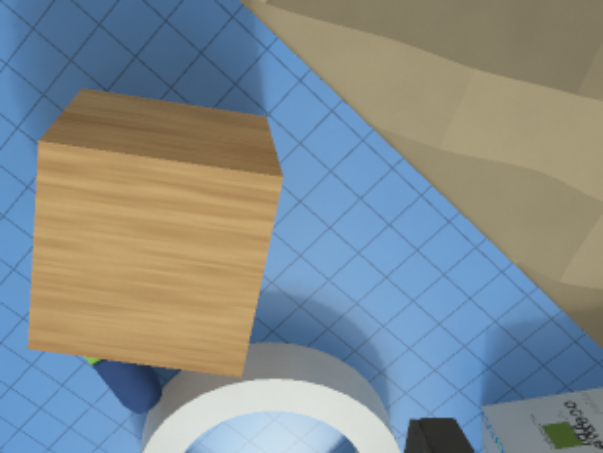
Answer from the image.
> Is the camera more than 20 centimeters away from the plug seen at column 129, row 383? Format: JSON
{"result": true}
> Find out if the spot at column 151, row 77 is farther than 46 centimeters from the camera
Format: JSON
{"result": false}
> Based on this photo, what's the distance between the plug seen at column 129, row 383 and the block seen at column 151, row 231, in centimeters? Format: JSON
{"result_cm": 9.4}
> At what distance from the camera does the spot at column 244, row 57 appear, in centimeters? Format: JSON
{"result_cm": 22.4}
